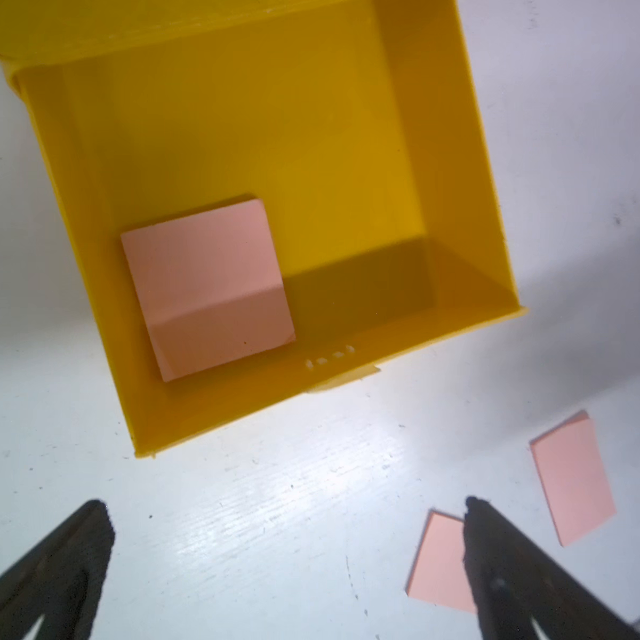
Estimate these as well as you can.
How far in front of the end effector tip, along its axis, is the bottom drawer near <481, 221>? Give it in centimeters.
I'd say 12.2 cm.

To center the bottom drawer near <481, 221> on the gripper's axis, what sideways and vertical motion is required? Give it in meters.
Move 0.096 m to the right and 0.046 m up.

